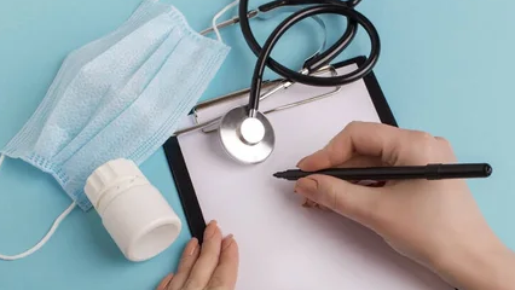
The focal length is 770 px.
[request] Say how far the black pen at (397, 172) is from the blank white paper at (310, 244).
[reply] Roughly 3.7 in in a straight line.
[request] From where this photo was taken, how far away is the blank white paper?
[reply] The camera is 22.2 in from the blank white paper.
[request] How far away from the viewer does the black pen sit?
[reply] 20.2 in, roughly.
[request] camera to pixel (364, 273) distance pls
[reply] The camera is 22.0 in from pixel (364, 273).
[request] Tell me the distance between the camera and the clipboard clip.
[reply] Roughly 23.1 in from the viewpoint.
